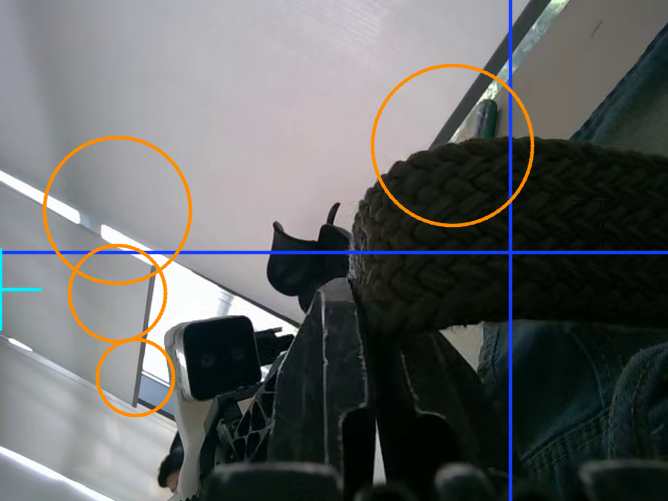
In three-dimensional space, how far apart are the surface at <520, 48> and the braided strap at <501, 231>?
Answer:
79.1 centimetres
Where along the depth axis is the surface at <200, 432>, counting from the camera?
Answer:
19.8 centimetres
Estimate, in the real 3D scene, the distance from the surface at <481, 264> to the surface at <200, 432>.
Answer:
18.0 centimetres
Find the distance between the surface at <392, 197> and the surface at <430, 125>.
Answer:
86.3 centimetres
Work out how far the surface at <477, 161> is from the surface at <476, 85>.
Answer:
80.7 centimetres
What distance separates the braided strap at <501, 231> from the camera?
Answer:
7.1 centimetres
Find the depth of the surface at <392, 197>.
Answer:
7.7 centimetres
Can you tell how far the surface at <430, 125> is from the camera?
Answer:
88.0 centimetres
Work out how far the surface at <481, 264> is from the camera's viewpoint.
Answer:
6.9 centimetres
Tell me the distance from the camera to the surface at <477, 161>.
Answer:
7.5 centimetres
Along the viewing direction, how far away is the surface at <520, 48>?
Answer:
71.6 centimetres
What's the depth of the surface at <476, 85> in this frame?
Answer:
78.4 centimetres
